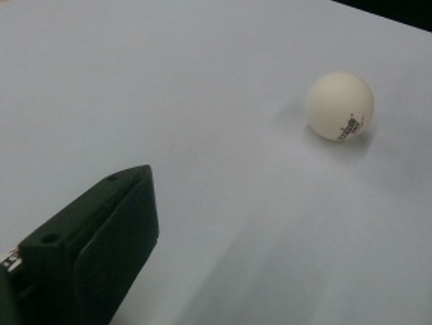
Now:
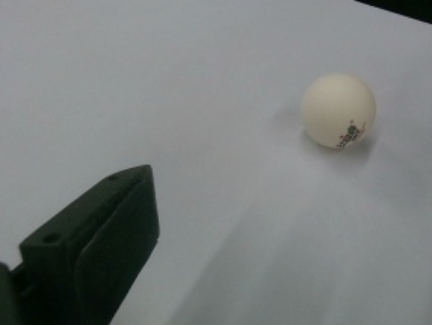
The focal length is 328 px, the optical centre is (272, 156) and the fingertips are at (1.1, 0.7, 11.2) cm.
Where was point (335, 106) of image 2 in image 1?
[337, 101]
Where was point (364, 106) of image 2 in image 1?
[364, 101]
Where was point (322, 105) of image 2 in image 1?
[325, 100]
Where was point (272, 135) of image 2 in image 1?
[276, 131]
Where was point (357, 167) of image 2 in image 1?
[356, 158]
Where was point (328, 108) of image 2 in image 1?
[330, 102]
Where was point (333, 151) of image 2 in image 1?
[334, 144]
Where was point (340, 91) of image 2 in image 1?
[342, 87]
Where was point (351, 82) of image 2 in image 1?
[351, 79]
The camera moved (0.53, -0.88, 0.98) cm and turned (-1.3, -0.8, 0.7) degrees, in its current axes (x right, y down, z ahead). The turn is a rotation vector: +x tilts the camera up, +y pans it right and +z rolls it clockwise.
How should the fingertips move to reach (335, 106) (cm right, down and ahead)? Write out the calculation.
In image 1: (337, 101)
Lens distortion: small
Without the rotation = (337, 101) rotated by (1.3, 0.8, -0.7) degrees = (341, 92)
Parallax in y = 92 − 106 = -14 px
Pixels from centre = 92 − 156 = -64 px
Depth = (focal length × move down − pixels from centre × move ahead) / parallax = (328 × (-0.88) − (-64) × 0.98) / (-14) = (-288.64 − (-62.72)) / (-14) = -225.92 / (-14) = 16.1 cm
Right of the camera = (x − centre x) × depth / focal length = (335 − 272) × 16.1 / 328 = 3.1 cm
Down from the camera = (y − centre y) × depth / focal length = (106 − 156) × 16.1 / 328 = -2.5 cm
Offset = (right, down, depth) − fingertips = (3.1, -2.5, 16.1) − (1.1, 0.7, 11.2) = (2.0, -3.2, 4.9) cm
Between the fingers? no
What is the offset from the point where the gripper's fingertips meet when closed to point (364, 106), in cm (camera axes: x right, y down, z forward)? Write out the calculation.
In image 1: (364, 101)
Lens distortion: small
Without the rotation = (364, 101) rotated by (1.3, 0.8, -0.7) degrees = (369, 92)
Parallax in y = 92 − 106 = -14 px
Pixels from centre = 92 − 156 = -64 px
Depth = (focal length × move down − pixels from centre × move ahead) / parallax = (328 × (-0.88) − (-64) × 0.98) / (-14) = (-288.64 − (-62.72)) / (-14) = -225.92 / (-14) = 16.1 cm
Right of the camera = (x − centre x) × depth / focal length = (364 − 272) × 16.1 / 328 = 4.5 cm
Down from the camera = (y − centre y) × depth / focal length = (106 − 156) × 16.1 / 328 = -2.5 cm
Offset = (right, down, depth) − fingertips = (4.5, -2.5, 16.1) − (1.1, 0.7, 11.2) = (3.4, -3.2, 4.9) cm
Between the fingers? no
